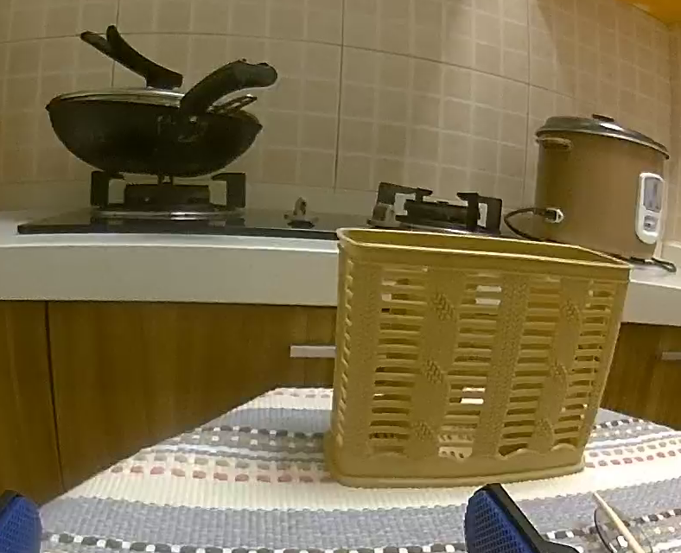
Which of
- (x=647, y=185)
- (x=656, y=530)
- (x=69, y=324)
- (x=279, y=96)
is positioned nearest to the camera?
(x=656, y=530)

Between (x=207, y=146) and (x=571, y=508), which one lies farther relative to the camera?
(x=207, y=146)

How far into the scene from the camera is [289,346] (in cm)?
48.7

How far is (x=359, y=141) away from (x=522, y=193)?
408mm

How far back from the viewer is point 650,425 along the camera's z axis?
0.401m

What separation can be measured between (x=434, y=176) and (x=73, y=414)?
0.884 m

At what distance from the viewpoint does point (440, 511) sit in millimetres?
283

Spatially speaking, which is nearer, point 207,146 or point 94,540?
point 94,540

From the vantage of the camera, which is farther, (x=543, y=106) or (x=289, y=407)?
(x=543, y=106)

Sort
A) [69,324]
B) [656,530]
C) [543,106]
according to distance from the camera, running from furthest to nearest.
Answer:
[543,106] > [69,324] > [656,530]

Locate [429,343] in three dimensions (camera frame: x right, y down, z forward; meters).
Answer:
(0.050, 0.036, 0.291)

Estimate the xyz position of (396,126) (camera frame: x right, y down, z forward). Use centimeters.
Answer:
(12.3, -31.5, 108.7)

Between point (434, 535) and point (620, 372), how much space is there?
476 millimetres

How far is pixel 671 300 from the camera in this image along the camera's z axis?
0.597 meters

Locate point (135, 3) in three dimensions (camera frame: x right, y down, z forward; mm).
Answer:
(-380, -562, 908)

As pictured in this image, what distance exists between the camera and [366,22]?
1034mm

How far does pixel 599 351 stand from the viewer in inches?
12.36

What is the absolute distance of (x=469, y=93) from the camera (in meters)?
1.116

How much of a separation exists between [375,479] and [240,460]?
3.41 inches

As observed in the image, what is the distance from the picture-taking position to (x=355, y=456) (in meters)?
0.306

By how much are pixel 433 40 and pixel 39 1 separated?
32.41 inches

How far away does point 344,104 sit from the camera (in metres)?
1.053

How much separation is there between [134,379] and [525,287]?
1.176 feet
